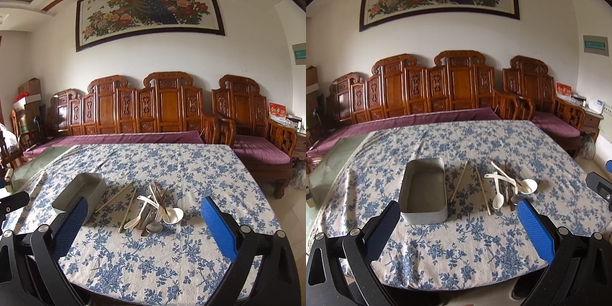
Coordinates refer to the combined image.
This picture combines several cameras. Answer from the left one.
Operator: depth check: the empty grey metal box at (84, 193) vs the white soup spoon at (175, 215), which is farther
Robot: The empty grey metal box is further away.
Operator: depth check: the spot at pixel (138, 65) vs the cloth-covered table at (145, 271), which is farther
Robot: The spot at pixel (138, 65) is further away.
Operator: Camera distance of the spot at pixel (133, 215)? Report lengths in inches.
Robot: The camera is 15.5 inches from the spot at pixel (133, 215).
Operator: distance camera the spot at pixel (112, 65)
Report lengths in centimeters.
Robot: The depth is 143.2 centimeters.
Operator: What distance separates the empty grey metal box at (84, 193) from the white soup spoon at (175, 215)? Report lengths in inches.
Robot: About 13.2 inches.
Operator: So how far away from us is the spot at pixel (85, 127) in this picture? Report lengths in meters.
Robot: That's 1.648 meters.
